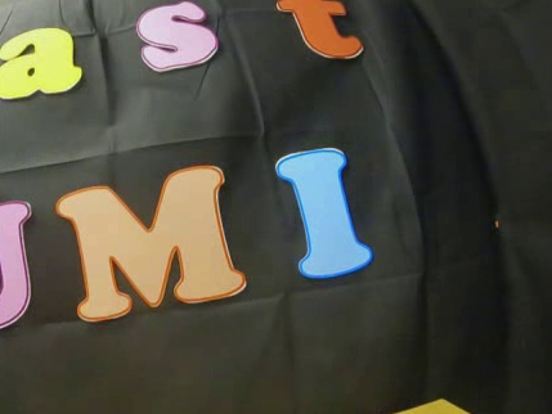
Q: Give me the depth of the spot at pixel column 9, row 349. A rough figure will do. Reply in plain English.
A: Roughly 80 cm.
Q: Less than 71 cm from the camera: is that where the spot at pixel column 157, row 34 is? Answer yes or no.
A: no
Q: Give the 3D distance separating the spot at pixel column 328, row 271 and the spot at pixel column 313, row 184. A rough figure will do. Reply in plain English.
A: approx 25 cm
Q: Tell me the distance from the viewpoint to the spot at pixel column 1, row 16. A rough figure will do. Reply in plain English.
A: Estimated at 112 cm.
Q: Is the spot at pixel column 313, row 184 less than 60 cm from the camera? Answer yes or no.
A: no
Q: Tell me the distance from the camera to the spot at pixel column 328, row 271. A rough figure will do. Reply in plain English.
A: About 105 cm.
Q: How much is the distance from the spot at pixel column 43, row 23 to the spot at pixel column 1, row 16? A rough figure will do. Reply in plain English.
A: roughly 18 cm
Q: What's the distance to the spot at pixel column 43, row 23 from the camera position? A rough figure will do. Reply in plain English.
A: Somewhere near 114 cm.
